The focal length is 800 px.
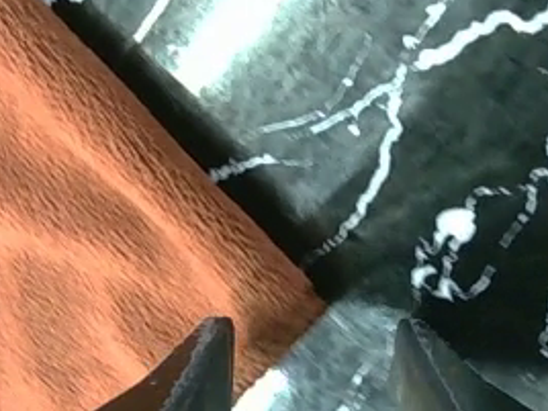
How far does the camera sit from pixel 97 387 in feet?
0.631

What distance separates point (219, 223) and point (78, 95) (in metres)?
0.039

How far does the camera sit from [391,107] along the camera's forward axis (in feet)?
0.448

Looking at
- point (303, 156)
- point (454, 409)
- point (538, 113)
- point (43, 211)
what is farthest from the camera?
point (43, 211)

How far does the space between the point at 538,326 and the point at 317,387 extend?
0.166 ft

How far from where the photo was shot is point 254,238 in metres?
0.156

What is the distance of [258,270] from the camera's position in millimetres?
156

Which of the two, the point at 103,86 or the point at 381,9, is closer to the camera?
the point at 381,9

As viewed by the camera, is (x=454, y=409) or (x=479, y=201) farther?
(x=479, y=201)

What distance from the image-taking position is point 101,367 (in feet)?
0.622

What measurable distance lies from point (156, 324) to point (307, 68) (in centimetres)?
6.7

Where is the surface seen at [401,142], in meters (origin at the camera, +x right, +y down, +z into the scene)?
(0.022, -0.011, 0.138)

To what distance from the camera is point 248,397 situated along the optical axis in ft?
0.583

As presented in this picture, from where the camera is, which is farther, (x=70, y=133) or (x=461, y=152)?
(x=70, y=133)

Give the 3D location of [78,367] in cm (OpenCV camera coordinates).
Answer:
(-4.7, 3.9, 19.4)

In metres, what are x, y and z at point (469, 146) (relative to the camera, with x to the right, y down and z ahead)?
(0.033, -0.010, 0.132)

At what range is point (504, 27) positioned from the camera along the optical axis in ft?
0.402

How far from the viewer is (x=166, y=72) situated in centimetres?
15.8

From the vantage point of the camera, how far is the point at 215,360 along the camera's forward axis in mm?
124

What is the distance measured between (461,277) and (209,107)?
2.26 inches

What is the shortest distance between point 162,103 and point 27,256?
0.053 m

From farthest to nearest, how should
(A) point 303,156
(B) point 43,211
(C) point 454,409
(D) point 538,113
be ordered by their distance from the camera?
(B) point 43,211
(A) point 303,156
(D) point 538,113
(C) point 454,409

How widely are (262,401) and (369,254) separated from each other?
0.048 meters
